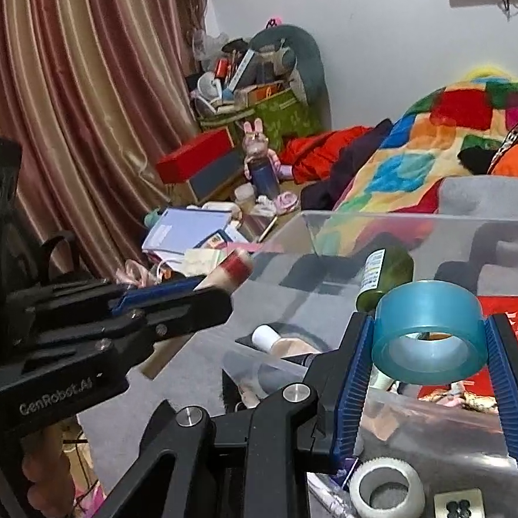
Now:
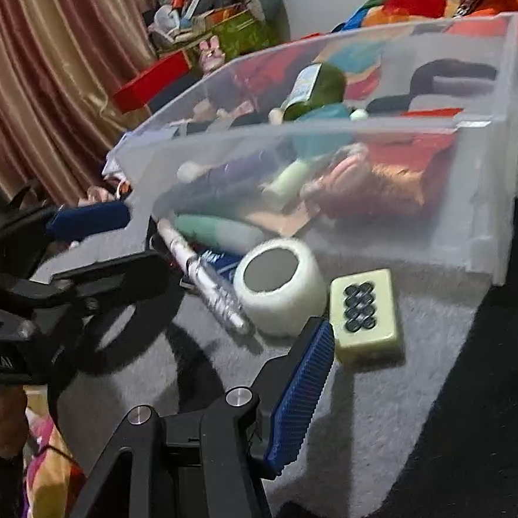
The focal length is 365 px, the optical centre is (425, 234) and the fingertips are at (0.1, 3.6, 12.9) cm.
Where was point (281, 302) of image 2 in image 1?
out of view
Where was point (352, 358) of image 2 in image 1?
out of view
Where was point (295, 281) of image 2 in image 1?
[408, 502]
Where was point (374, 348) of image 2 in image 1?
out of view
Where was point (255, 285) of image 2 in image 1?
[372, 502]
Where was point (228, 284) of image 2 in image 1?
[343, 492]
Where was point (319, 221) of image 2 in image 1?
[408, 426]
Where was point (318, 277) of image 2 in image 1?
[423, 492]
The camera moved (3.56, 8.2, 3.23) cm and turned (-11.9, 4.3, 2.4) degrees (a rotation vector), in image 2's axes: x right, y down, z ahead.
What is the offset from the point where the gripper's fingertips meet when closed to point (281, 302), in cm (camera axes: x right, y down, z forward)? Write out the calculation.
Same point in image 1: out of view, so can't triangulate
Depth by eye ≈ 13.3 cm
Right of the camera ≈ -5.6 cm
Down from the camera ≈ 2.6 cm
Offset = (right, down, depth) − fingertips = (-5.6, 2.6, 13.3) − (0.1, 3.6, 12.9) = (-5.7, -1.0, 0.4) cm
If I closed now, would that point be between the fingertips? no
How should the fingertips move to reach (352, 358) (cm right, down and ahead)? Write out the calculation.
Same point in image 1: out of view, so can't triangulate
Depth by eye ≈ 12.8 cm
Right of the camera ≈ -2.7 cm
Down from the camera ≈ 4.6 cm
Offset = (right, down, depth) − fingertips = (-2.7, 4.6, 12.8) − (0.1, 3.6, 12.9) = (-2.8, 1.0, -0.1) cm
If I closed now, would that point be between the fingertips? maybe
